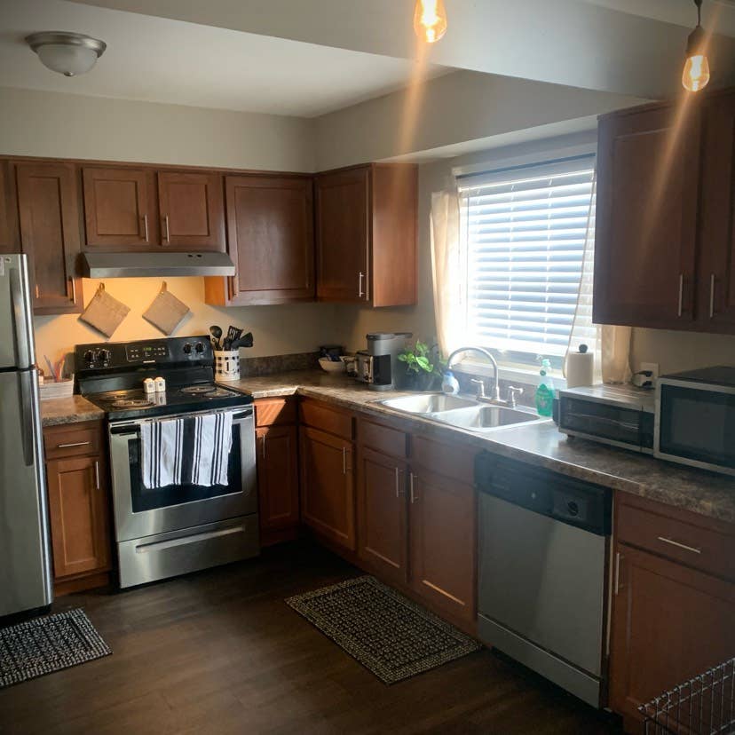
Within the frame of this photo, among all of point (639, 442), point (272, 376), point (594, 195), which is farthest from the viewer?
point (272, 376)

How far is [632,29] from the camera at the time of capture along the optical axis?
2197 millimetres

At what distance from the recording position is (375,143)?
3863 mm

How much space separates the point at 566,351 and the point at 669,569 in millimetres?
1216

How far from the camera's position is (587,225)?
305 cm

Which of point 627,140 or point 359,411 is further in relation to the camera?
point 359,411

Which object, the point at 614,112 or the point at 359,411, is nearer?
the point at 614,112

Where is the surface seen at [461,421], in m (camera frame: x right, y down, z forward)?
(0.44, 0.25, 3.44)

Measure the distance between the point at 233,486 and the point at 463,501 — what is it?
1392 millimetres

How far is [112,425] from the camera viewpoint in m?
3.46

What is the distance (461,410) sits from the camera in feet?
11.4

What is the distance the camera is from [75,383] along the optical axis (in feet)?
13.0

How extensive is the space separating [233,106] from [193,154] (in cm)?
34

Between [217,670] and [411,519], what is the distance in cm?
102

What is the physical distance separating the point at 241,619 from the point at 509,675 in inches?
47.7

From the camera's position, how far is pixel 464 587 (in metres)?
3.03

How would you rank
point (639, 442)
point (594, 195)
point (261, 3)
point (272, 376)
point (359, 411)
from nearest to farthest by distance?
point (261, 3), point (639, 442), point (594, 195), point (359, 411), point (272, 376)

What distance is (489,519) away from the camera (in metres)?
2.85

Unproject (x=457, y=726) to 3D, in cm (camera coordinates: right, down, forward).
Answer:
(31, 123, 253)

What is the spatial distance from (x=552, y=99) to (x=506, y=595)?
1.92m

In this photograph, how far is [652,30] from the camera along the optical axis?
2.23 m

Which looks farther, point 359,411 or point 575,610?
point 359,411

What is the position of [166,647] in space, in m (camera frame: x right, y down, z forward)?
(-0.84, 1.17, 3.09)
